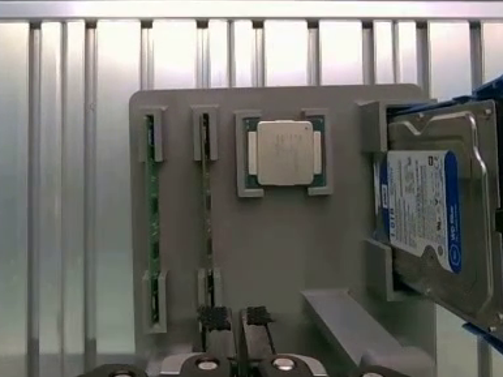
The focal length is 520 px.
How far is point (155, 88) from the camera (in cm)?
36.5
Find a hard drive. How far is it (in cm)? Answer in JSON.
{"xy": [464, 211], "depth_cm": 23.6}
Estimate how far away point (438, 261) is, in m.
0.261
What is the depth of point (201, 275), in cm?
33.7
